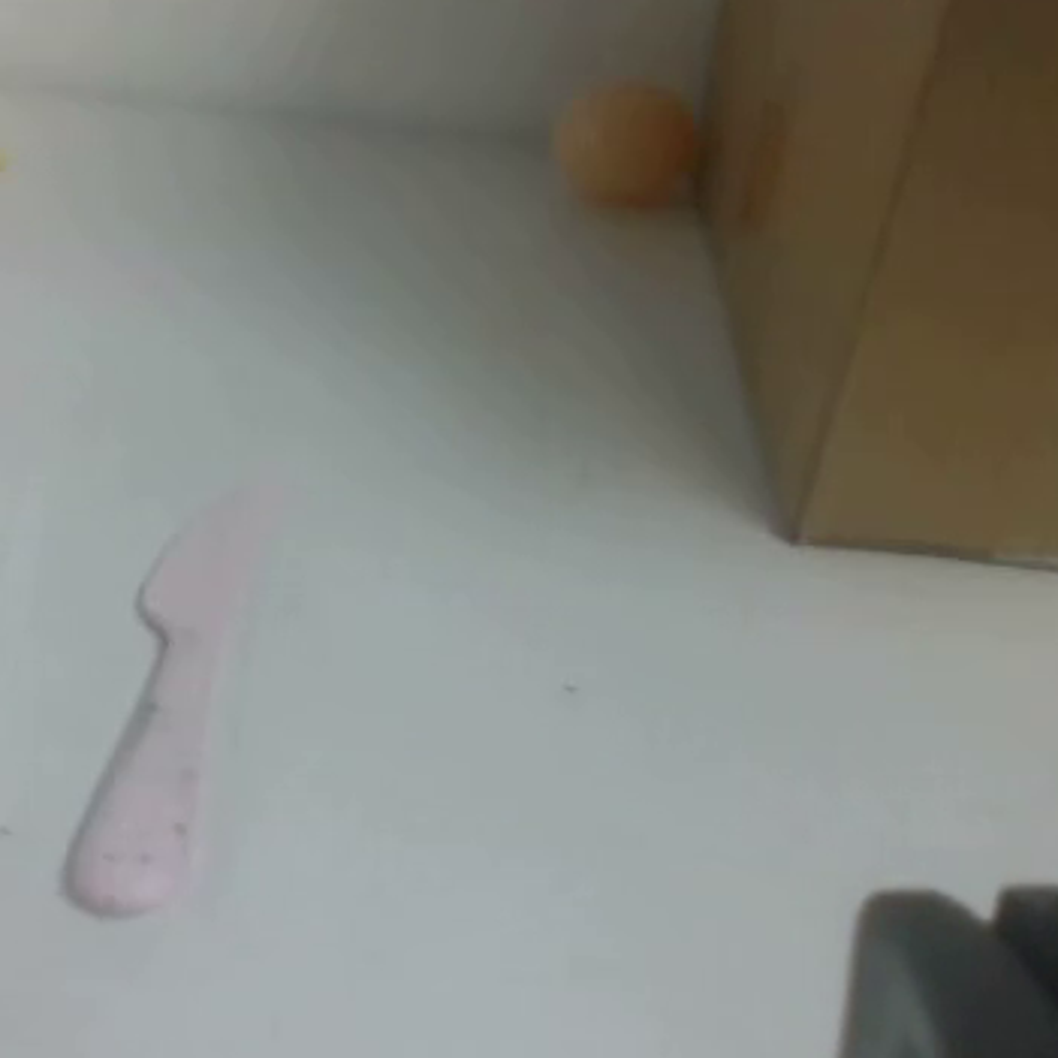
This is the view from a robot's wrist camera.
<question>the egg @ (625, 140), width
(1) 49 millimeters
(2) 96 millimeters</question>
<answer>(1)</answer>
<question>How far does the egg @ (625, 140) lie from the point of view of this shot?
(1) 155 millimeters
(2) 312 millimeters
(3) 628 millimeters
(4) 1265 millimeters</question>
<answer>(3)</answer>
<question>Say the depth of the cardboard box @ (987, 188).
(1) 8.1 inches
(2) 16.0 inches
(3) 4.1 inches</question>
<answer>(2)</answer>
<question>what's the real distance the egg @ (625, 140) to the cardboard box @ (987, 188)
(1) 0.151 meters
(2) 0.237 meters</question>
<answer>(2)</answer>
